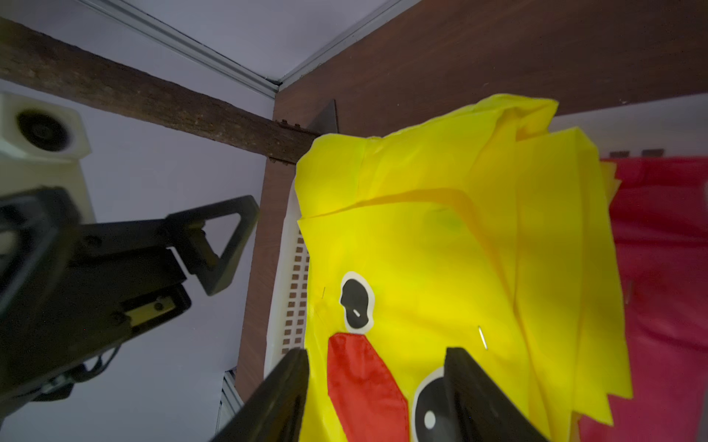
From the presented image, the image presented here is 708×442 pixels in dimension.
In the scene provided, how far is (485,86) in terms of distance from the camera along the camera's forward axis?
25.7cm

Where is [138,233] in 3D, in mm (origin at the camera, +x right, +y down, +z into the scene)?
(-154, 7, 171)

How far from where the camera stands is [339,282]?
21.8 centimetres

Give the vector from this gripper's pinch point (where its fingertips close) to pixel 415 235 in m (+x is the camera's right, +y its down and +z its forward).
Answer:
(0.029, -0.043, 0.060)

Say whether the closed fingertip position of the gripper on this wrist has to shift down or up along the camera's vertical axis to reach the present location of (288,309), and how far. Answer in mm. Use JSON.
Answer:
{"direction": "down", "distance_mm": 48}

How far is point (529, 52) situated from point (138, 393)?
34.74 inches

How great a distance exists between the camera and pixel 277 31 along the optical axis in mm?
467

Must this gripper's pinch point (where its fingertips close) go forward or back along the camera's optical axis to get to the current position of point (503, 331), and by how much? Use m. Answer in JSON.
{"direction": "forward", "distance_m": 0.033}

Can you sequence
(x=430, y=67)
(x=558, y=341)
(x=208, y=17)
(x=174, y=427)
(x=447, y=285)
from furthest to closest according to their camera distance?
(x=174, y=427), (x=208, y=17), (x=430, y=67), (x=447, y=285), (x=558, y=341)

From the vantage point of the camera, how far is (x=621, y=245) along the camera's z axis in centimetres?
11.6

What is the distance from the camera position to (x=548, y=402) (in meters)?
0.116

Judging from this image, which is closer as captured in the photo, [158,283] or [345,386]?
[158,283]

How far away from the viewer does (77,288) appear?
5.30 inches

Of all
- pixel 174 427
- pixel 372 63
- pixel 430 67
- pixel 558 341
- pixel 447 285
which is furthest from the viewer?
pixel 174 427

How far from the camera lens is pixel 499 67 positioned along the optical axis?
0.250 m

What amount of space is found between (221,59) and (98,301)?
0.610 meters

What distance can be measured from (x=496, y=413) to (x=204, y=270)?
0.631ft

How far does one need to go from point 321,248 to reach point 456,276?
12.4 centimetres

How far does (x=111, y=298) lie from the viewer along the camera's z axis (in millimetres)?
145

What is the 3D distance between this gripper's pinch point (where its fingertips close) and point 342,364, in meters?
0.127

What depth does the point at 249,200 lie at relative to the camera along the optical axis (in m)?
0.175

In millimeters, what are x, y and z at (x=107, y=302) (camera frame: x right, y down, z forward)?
(-145, 42, 142)

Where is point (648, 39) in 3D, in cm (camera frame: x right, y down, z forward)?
(20.6, -12.3, 17.7)

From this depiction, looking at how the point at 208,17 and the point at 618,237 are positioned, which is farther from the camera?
the point at 208,17

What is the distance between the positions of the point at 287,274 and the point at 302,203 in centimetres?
10.1

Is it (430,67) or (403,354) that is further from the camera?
(430,67)

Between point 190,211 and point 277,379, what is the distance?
16.0 cm
